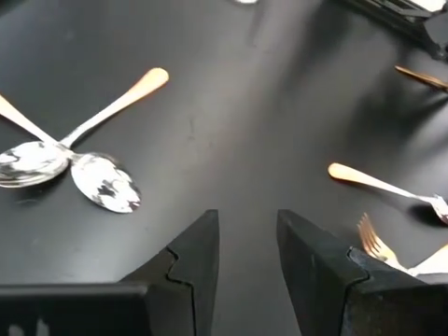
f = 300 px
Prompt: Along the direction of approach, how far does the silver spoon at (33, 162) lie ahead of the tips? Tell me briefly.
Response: 13.9 cm.

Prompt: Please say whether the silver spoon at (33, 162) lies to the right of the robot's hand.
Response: no

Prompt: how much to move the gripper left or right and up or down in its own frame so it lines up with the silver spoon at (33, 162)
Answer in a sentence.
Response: Go 16.6 cm left and 2.3 cm down.

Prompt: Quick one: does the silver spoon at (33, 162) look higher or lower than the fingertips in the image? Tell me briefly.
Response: In the image, the silver spoon at (33, 162) appears higher than the fingertips.

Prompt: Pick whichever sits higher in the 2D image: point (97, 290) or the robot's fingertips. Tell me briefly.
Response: In the 2D image, the robot's fingertips appear higher than point (97, 290).

